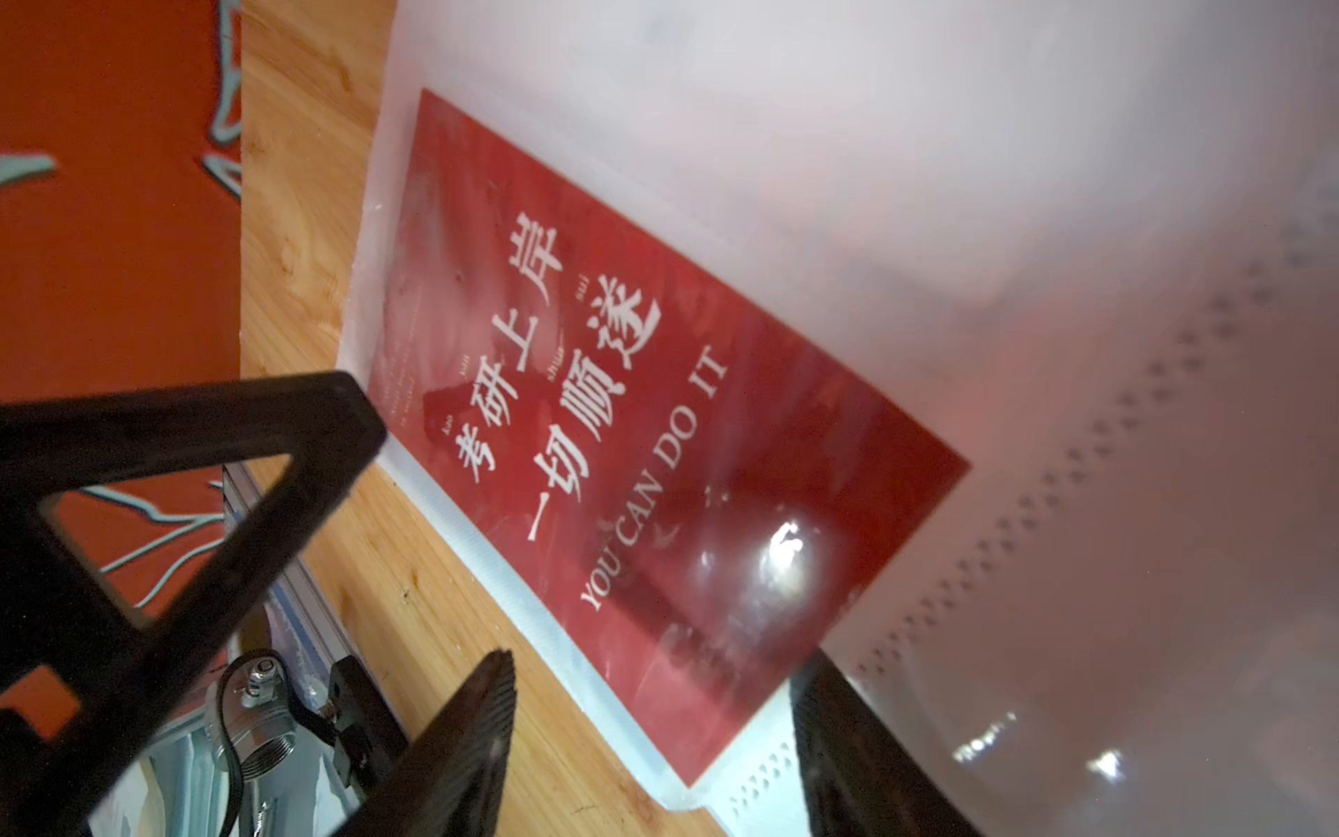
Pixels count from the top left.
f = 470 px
Along its longest axis, how long is the red card (millimetres)? No need to be exact. Tell me briefly.
Answer: I make the red card about 168 mm.
Depth to the red card, please. Answer in millimetres. No need to be exact. Tell me briefly.
Answer: It's 109 mm away.
